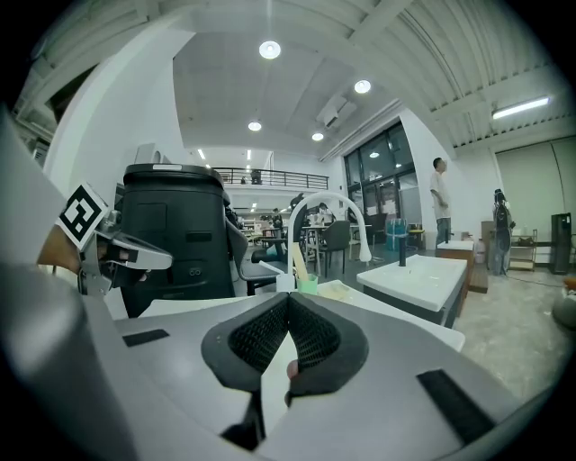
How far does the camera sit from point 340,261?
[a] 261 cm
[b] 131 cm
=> a
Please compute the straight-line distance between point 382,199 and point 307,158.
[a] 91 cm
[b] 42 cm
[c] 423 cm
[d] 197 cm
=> c
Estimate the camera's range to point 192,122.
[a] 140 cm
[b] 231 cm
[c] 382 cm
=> c
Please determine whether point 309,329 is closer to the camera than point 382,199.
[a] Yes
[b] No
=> a
